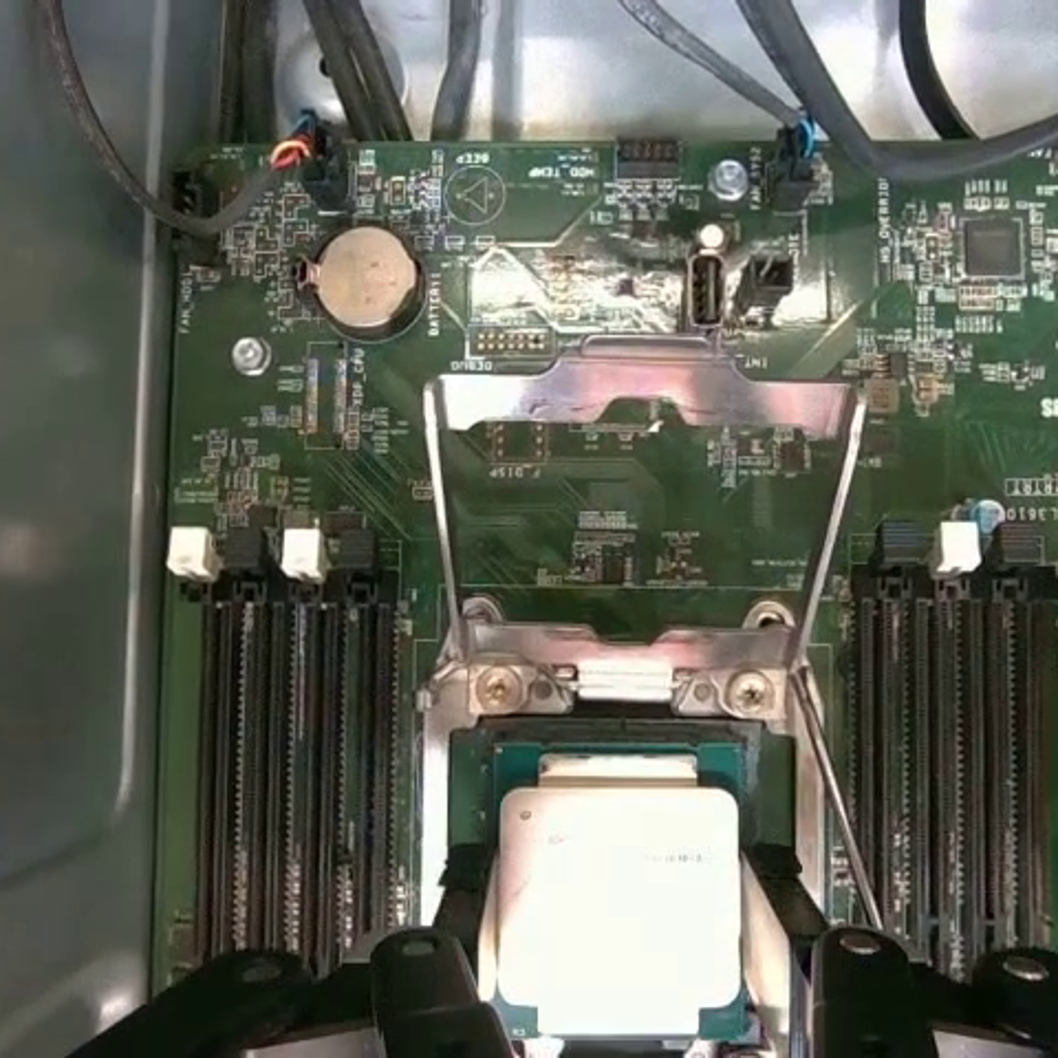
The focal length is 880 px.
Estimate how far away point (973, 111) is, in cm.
18.6
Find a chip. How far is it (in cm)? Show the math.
Position in the image: (992, 236)
Opposite edges: (964, 247), (1021, 247)
Size in the image = 1021 - 964 = 57 px
Real size ≈ 1.1 cm
Depth = focal length · real size / size in the image = 880 · 1.1 / 57 = 17.0 cm
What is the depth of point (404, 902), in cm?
16.6
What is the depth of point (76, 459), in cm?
14.8
